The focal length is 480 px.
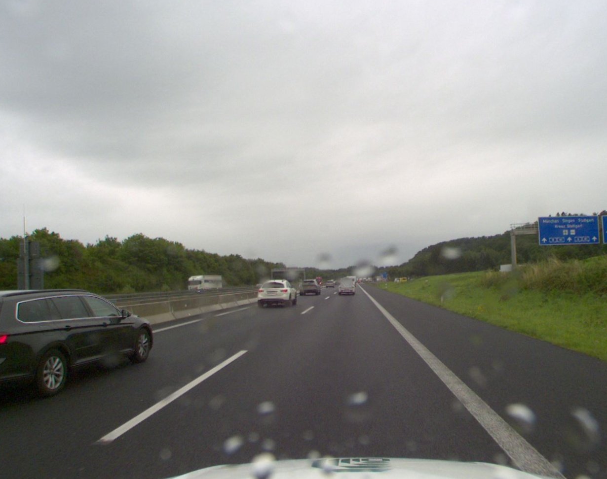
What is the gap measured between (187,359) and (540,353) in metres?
7.08

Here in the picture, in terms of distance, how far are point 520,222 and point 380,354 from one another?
64.2 m

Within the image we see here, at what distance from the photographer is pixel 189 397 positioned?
20.5ft

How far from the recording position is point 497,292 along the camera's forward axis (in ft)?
92.8

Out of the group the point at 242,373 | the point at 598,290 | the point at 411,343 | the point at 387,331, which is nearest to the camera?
the point at 242,373

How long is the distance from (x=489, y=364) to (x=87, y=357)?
661 centimetres

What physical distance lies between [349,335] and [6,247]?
80.7 meters

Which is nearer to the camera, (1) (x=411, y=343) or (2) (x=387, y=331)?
(1) (x=411, y=343)

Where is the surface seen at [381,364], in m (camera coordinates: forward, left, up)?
(8.42, -1.45, -2.25)

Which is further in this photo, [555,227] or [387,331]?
[555,227]

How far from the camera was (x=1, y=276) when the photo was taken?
76481mm

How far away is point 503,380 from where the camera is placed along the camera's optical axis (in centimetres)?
674

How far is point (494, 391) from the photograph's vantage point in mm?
6010

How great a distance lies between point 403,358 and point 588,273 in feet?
47.2

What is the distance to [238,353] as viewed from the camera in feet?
33.4

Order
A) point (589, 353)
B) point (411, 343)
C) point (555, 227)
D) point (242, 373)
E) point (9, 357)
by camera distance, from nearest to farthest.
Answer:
point (9, 357) < point (242, 373) < point (589, 353) < point (411, 343) < point (555, 227)

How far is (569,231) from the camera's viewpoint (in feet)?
214

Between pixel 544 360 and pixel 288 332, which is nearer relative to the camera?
pixel 544 360

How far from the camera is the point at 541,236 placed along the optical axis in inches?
2577

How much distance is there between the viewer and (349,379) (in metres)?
7.15

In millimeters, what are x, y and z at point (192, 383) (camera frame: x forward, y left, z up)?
(7257, 1632, -2155)

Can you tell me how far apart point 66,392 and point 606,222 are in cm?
7513

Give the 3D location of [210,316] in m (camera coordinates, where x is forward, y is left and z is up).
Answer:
(21.81, 4.04, -3.45)
